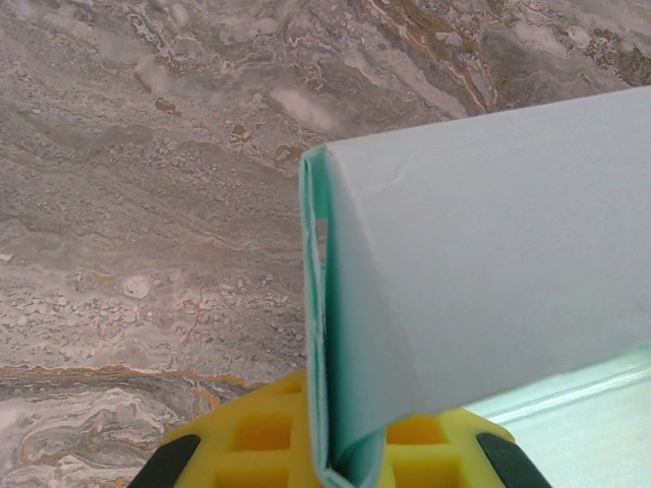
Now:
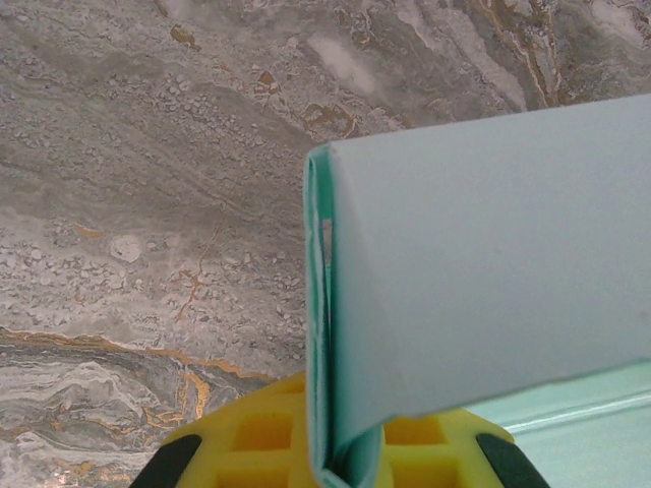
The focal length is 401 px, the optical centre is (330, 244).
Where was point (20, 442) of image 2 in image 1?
[62, 465]
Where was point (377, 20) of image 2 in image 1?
[327, 69]
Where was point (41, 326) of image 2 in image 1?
[71, 362]
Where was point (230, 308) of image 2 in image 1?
[230, 328]
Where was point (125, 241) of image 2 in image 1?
[135, 281]
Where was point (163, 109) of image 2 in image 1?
[155, 167]
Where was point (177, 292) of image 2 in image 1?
[183, 319]
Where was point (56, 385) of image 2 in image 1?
[88, 412]
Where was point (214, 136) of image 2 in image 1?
[200, 184]
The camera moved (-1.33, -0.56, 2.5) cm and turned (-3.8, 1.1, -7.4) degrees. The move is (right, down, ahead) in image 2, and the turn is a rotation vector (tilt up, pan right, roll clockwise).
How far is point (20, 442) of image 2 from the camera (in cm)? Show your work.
In image 1: (62, 465)
Lens distortion: small
Without the rotation = (62, 465) rotated by (3.8, -1.1, 7.4) degrees = (35, 399)
Parallax in y = 399 − 442 = -43 px
Pixels from centre = 399 − 244 = 155 px
Depth = (focal length × move down − pixels from centre × move ahead) / parallax = (401 × (-0.56) − 155 × 2.5) / (-43) = (-224.56 − 387.5) / (-43) = -612.06 / (-43) = 14.2 cm
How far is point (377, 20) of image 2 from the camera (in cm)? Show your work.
In image 1: (327, 69)
Lens distortion: small
Without the rotation = (327, 69) rotated by (3.8, -1.1, 7.4) degrees = (344, 37)
Parallax in x = 344 − 377 = -33 px
Pixels from centre = 344 − 330 = 14 px
Depth = (focal length × move right − pixels from centre × move ahead) / parallax = (401 × (-1.33) − 14 × 2.5) / (-33) = (-533.33 − 35) / (-33) = -568.33 / (-33) = 17.2 cm
